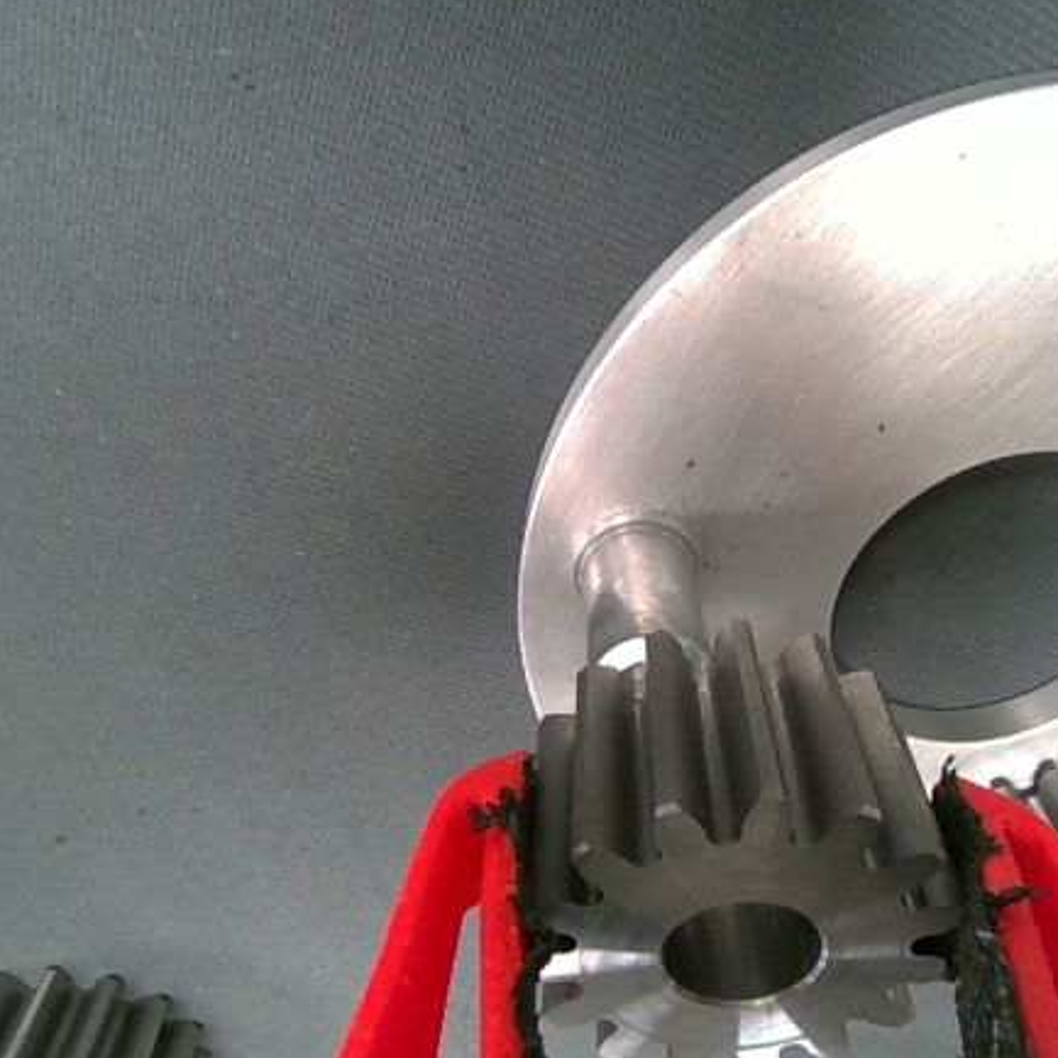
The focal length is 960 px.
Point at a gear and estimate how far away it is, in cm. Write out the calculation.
Pixel: (739, 861)
Endpoints: (534, 869), (936, 833)
Span in pixels = sqrt((936 - 534)**2 + (869 - 833)**2) = 404 px
True span ~ 3.5 cm
Distance from the camera = focal length * true span / span in pixels = 960 * 3.5 / 404 = 8.3 cm
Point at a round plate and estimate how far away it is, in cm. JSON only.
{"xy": [978, 279], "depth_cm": 11.0}
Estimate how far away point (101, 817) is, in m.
0.15
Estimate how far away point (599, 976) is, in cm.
8.9
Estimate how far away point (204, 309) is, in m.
0.11
